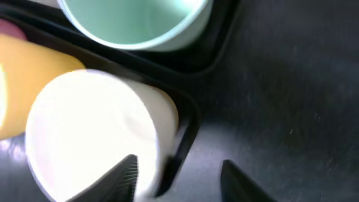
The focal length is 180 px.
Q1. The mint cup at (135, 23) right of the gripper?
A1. No

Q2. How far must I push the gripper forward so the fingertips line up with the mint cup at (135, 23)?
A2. Approx. 90 mm.

